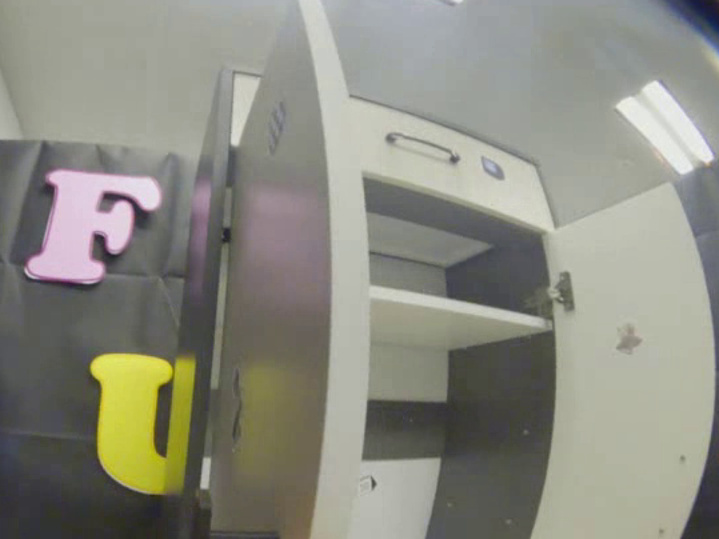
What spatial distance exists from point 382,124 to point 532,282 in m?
0.305

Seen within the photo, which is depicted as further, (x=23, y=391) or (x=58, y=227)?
(x=58, y=227)

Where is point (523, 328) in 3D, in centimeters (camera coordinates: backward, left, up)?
(-53.0, -22.1, -7.3)

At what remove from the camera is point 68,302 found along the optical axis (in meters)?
0.671

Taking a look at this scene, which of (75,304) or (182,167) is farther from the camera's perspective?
(182,167)

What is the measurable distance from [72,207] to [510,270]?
0.845m

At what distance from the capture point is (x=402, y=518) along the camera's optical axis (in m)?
0.601

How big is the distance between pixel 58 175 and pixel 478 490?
1.069 metres

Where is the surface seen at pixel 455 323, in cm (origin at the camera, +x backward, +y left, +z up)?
(-50.4, -11.8, -6.7)

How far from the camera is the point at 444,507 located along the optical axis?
603 mm

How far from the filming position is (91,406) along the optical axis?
61.4 cm

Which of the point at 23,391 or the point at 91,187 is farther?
the point at 91,187

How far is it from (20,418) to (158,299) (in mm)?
381

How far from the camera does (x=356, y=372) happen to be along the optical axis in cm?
13.2

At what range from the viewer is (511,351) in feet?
1.947

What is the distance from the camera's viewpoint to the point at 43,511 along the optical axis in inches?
19.10

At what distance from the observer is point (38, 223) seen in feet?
2.305

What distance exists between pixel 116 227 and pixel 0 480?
2.093 ft

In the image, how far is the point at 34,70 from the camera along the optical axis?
132.4 centimetres

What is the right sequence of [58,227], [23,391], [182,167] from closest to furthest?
[23,391] < [58,227] < [182,167]

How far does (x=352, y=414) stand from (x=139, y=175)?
92.7 cm

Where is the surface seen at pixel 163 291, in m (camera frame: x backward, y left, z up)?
(-0.770, 0.381, -0.044)

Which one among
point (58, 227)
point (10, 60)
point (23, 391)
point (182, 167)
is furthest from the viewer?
point (10, 60)
